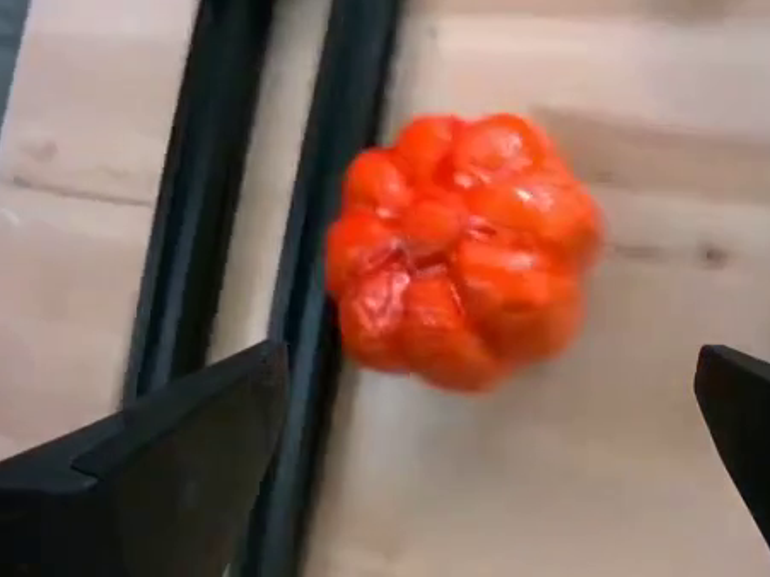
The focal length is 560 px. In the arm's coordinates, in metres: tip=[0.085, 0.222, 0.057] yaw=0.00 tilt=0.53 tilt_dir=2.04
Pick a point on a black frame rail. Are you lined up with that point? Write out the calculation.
Black frame rail: pixel (316, 253)
Where the gripper would land: (535, 362)
Offset right in the image ≈ -0.078 m
Offset up in the image ≈ 0.037 m
Image right, in the arm's axes = (cos(yaw), sin(yaw)) = (cos(0.00), sin(0.00)) = (1.000, 0.000)
Image up, in the arm's axes = (-sin(yaw), cos(yaw)) = (0.000, 1.000)
Move = offset right * image right + offset up * image up = -0.078 * (1.000, 0.000) + 0.037 * (0.000, 1.000) = (-0.078, 0.037) m
New position = tip + move = (0.085, 0.222) + (-0.078, 0.037) = (0.007, 0.259) m
Distance to move = sqrt((-0.078)^2 + 0.037^2) = 0.086 m
Lined up (within 0.02 m)? 0.086 >= 0.02, so no
